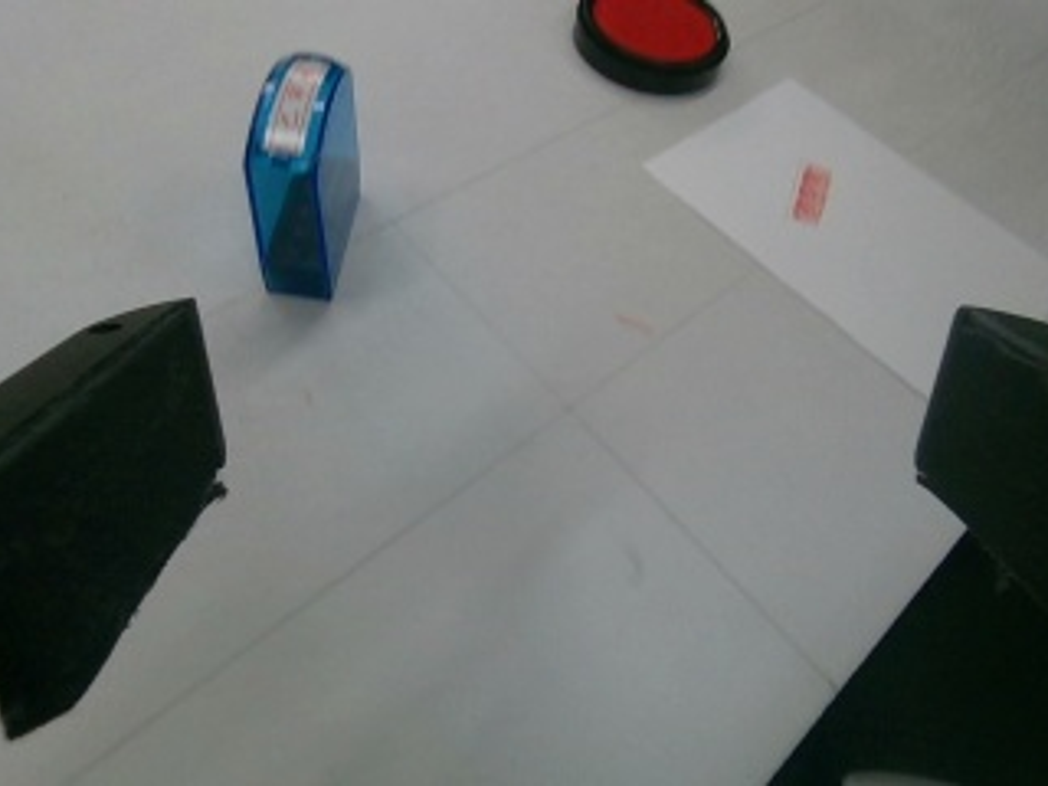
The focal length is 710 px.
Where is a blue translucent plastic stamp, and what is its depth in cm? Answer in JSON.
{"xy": [302, 145], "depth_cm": 18.3}
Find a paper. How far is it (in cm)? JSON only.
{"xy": [836, 214], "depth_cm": 28.4}
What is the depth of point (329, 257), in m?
0.215
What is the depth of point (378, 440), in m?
0.204
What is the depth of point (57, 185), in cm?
23.2
